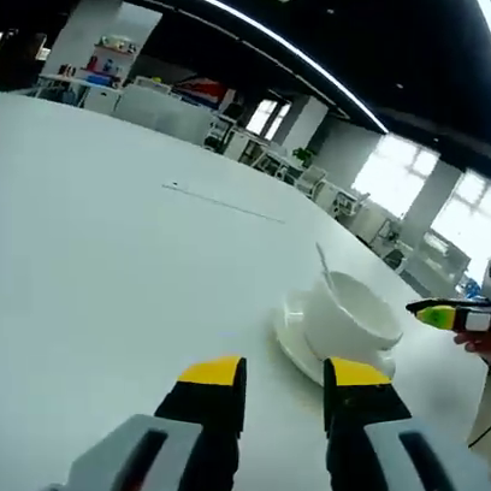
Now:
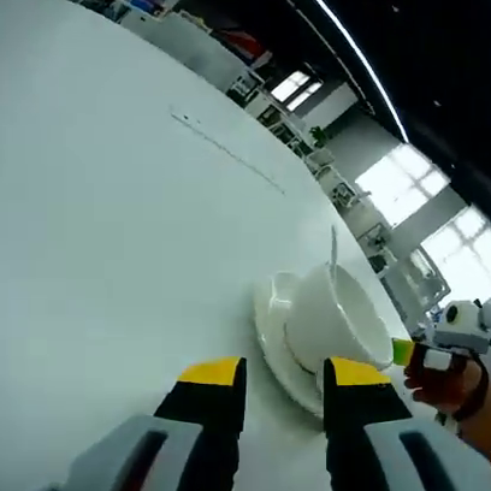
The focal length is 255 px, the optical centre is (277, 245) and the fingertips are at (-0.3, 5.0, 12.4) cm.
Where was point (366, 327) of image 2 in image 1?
[377, 320]
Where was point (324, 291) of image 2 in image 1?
[325, 298]
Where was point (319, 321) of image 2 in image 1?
[332, 325]
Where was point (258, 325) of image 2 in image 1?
[281, 340]
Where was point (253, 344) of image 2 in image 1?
[281, 357]
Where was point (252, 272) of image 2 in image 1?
[267, 299]
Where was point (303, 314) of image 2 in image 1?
[316, 321]
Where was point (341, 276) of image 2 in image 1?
[340, 280]
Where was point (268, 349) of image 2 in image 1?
[297, 358]
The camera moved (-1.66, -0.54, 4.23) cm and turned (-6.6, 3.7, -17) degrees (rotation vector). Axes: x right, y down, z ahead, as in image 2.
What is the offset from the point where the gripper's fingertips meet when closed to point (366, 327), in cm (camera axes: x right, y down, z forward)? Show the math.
Same point in image 1: (377, 320)
Lens distortion: significant, but it mostly cancels in the depth
With the camera's turn undone = (377, 320) rotated by (6.6, -3.7, 17) degrees = (335, 310)
Disparity in x = 335 - 366 = -31 px
Pixels from centre = 335 - 277 = 58 px
Depth = (focal length * move right - pixels from centre * move ahead) / disparity = (255 * (-1.66) - 58 * 4.23) / (-31) = (-423.3 - 245.34) / (-31) = -668.64 / (-31) = 21.6 cm
Right of the camera ~ 8.1 cm
Down from the camera ~ 7.6 cm
Offset = (right, down, depth) - fingertips = (8.1, 7.6, 21.6) - (-0.3, 5.0, 12.4) = (8.4, 2.6, 9.2) cm
Between the fingers? no
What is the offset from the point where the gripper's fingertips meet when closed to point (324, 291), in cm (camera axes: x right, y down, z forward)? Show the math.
Same point in image 1: (325, 298)
Lens distortion: small
With the camera's turn undone = (325, 298) rotated by (6.6, -3.7, 17) degrees = (295, 277)
Disparity in x = 295 - 324 = -29 px
Pixels from centre = 295 - 277 = 18 px
Depth = (focal length * move right - pixels from centre * move ahead) / disparity = (255 * (-1.66) - 18 * 4.23) / (-29) = (-423.3 - 76.14) / (-29) = -499.44 / (-29) = 17.2 cm
Right of the camera = (x - centre x) * depth / focal length = (324 - 277) * 17.2 / 255 = 3.2 cm
Down from the camera = (y - centre y) * depth / focal length = (291 - 245) * 17.2 / 255 = 3.1 cm
Offset = (right, down, depth) - fingertips = (3.2, 3.1, 17.2) - (-0.3, 5.0, 12.4) = (3.5, -1.9, 4.8) cm
Between the fingers? no
